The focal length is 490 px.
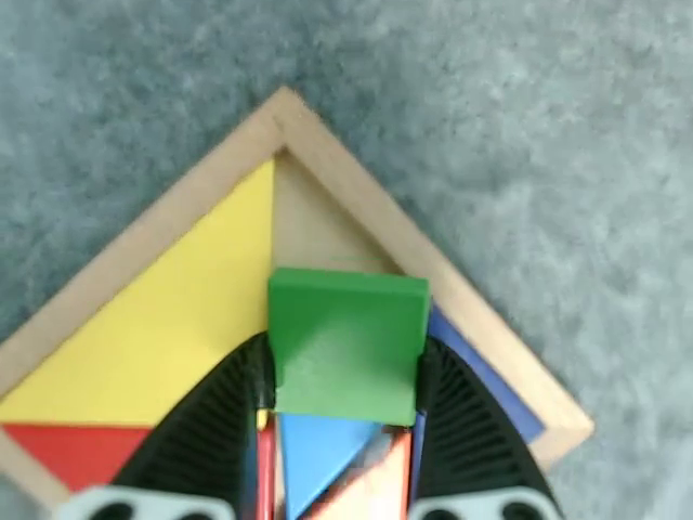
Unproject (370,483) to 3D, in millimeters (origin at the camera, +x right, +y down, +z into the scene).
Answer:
(3, 60, 131)

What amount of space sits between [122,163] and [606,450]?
0.153 m

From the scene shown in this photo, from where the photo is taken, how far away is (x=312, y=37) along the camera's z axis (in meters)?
0.123

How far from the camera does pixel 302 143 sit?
4.64 inches

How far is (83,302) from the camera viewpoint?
11.9 cm

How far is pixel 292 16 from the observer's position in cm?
12.2

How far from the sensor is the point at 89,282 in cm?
11.9

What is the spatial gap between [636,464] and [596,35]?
119 millimetres

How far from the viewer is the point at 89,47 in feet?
0.397

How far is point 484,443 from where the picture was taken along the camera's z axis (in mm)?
88

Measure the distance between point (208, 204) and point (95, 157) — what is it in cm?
3.3

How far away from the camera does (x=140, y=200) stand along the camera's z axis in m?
0.126

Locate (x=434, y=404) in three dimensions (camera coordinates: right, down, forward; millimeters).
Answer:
(15, 29, 99)

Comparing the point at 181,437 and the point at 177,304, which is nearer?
the point at 181,437

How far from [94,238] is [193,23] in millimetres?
60

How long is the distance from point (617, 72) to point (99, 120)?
0.436 ft

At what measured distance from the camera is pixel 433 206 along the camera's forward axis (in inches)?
5.06

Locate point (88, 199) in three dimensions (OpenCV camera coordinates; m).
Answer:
(-0.069, -0.016, 0.125)

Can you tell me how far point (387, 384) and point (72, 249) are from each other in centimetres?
8.8

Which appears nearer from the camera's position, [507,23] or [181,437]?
[181,437]
